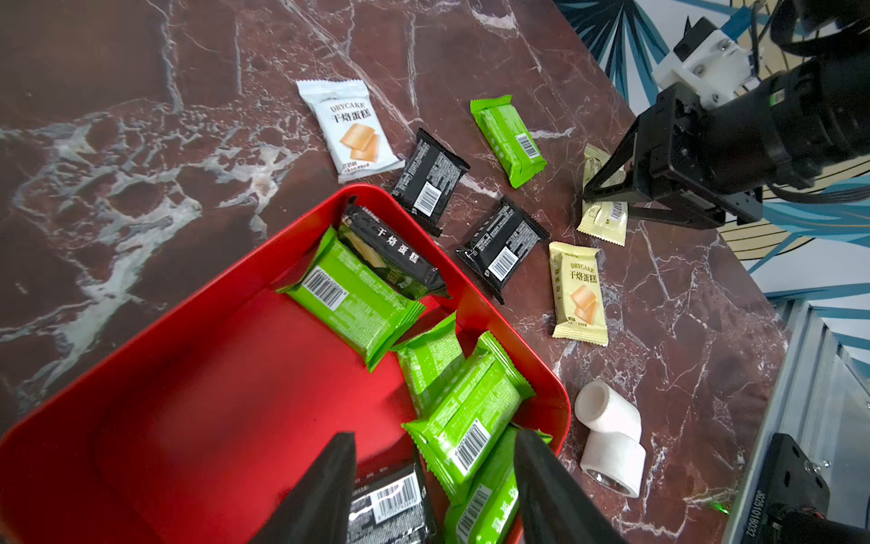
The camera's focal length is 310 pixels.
Q: Could you tell me how far to the left or right the green packet at (340,291) is from the fingers? Tell me briefly.
A: Something like 5.9 centimetres left.
Q: Is the cream packet at (340,103) on the gripper's right or left side? Tell me briefly.
A: Left, judging by the image.
Q: Tell me the end-effector-frame translation to the black packet at (433,171). Answer in a sentence.
A: The move is 0.0 centimetres left, 4.3 centimetres up and 19.7 centimetres forward.
Q: Move the end effector until it points at the red storage box at (170,448) — how far in each direction, sideways and vertical? Answer in a sentence.
A: The move is 13.5 centimetres left and 5.9 centimetres down.
Q: How far forward must the end effector still travel before its fingertips come level with the red storage box at (170,448)? Tell me briefly.
A: Estimated 3.9 centimetres.
Q: What's the approach-axis offset to the green packet at (340,291) from the fingertips? Tell me briefly.
A: Around 10.5 centimetres forward.
